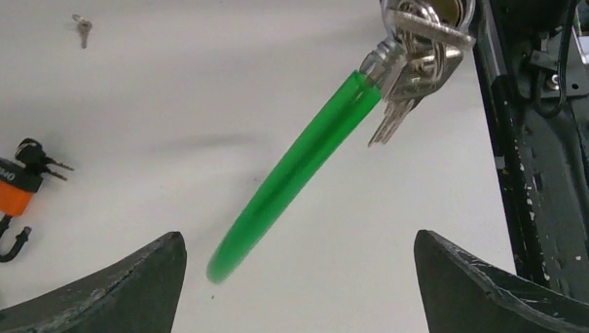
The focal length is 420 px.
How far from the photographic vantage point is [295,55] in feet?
1.45

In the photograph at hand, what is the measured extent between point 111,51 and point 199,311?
0.29 meters

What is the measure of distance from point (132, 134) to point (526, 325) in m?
0.41

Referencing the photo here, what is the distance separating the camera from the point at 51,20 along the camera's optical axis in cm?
47.9

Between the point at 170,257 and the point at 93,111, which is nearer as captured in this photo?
the point at 170,257

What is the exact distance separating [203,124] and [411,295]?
0.25 metres

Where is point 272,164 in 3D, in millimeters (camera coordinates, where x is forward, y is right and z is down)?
(399, -21, -2)

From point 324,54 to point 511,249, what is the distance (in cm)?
26.1

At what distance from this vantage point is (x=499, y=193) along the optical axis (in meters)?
0.38

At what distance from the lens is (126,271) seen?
0.340 ft

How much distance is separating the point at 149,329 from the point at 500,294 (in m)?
0.09

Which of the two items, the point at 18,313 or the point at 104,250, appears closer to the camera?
the point at 18,313

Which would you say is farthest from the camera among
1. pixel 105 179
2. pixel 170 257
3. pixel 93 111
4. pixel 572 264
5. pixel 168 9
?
pixel 168 9

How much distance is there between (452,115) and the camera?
16.02 inches

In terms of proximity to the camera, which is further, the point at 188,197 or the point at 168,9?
the point at 168,9

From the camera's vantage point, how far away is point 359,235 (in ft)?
1.21

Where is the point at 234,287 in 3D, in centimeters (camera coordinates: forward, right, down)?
(36.0, -5.2, 10.6)

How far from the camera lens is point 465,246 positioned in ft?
1.18

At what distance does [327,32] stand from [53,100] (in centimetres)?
29.4

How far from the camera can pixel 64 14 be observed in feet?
1.58

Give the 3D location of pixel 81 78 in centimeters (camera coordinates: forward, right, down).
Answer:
(44.9, -22.3, -9.2)

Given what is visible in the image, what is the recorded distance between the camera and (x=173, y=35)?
0.46 metres

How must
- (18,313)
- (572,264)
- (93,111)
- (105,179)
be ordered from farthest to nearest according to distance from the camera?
(93,111)
(105,179)
(572,264)
(18,313)
